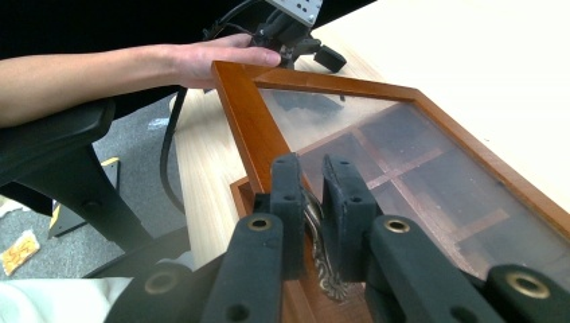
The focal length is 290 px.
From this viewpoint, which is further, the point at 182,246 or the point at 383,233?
the point at 182,246

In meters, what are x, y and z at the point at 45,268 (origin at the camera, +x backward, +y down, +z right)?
(-1.238, 0.458, -1.022)

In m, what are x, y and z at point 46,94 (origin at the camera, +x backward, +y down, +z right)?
(-0.331, -0.076, -0.272)

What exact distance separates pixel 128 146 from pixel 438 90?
5.349 feet

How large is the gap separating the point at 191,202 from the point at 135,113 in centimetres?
167.6

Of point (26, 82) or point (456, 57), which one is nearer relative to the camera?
point (26, 82)

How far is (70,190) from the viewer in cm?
40.9

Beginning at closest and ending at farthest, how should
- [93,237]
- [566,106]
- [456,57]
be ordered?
[566,106] → [456,57] → [93,237]

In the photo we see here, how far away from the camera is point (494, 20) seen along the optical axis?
39.1 cm

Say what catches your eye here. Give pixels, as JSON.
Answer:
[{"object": "small brass clasp", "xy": [320, 260]}]

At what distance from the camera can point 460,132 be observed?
0.272 meters

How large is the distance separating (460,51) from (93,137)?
0.462 metres

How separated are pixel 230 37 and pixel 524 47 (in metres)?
0.352

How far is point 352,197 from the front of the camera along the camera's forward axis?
0.080m

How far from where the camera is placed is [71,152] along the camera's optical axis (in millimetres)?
368

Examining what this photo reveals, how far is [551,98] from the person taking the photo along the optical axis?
0.978 feet

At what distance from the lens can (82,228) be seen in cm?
132.6

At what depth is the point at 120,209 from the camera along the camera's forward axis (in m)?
0.472
